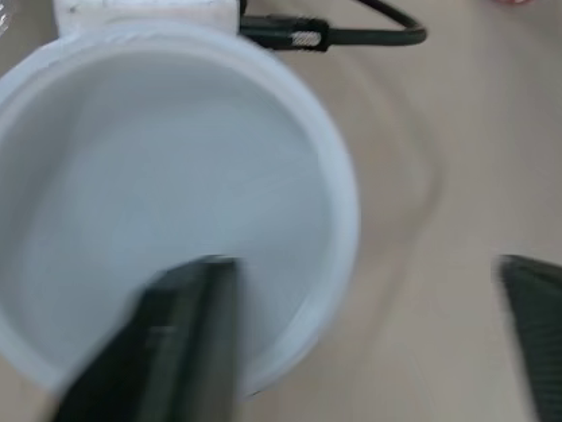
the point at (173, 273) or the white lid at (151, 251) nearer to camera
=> The point at (173, 273)
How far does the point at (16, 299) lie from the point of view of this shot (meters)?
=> 0.094 m
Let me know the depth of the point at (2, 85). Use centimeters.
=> 8.7 cm
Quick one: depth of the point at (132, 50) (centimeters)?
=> 9.1 cm
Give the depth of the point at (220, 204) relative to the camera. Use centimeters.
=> 10.4 cm
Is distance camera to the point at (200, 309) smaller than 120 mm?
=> Yes
